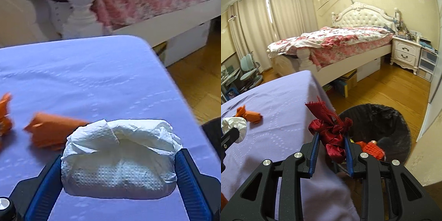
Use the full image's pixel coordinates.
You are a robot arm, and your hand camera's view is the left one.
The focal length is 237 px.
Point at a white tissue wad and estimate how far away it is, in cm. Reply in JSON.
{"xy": [120, 159], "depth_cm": 11.1}
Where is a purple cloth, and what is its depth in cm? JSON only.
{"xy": [38, 90], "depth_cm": 28.0}
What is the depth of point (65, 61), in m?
0.332
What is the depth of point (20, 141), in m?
0.217
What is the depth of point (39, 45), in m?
0.373
